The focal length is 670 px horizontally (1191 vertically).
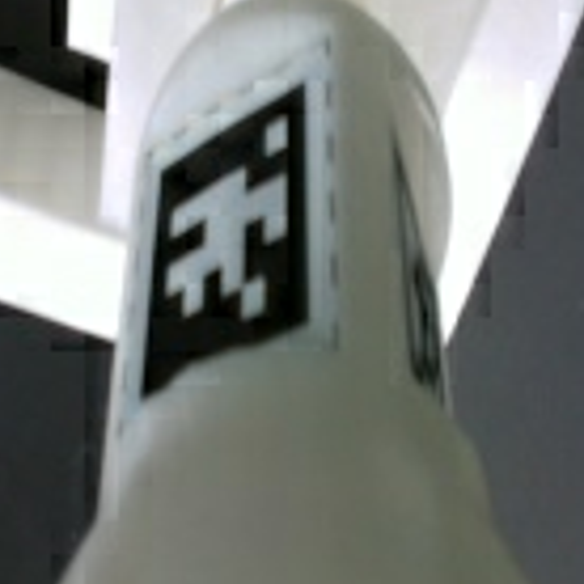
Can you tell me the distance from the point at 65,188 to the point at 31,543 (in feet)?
0.419

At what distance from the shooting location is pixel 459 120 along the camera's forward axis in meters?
0.164

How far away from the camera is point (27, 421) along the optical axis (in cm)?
23.3

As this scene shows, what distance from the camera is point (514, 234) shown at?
217 millimetres

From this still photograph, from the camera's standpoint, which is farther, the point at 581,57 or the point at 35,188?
the point at 581,57

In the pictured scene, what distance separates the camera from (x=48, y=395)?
229 mm

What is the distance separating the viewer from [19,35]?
6.97 inches

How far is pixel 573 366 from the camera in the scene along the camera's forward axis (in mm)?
240

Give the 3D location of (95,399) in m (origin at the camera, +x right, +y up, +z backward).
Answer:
(-0.070, -0.022, -0.232)

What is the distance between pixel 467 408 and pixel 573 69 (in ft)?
0.255

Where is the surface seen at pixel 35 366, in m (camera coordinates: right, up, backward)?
(-0.088, -0.014, -0.223)

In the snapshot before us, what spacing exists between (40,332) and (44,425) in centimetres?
2.6

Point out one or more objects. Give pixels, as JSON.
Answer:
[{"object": "bulb", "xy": [277, 429]}]

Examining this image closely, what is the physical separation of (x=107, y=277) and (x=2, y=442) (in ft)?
0.307

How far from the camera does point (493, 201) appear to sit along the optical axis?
0.173 meters

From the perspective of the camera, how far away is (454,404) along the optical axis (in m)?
0.244

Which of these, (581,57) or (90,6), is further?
(581,57)
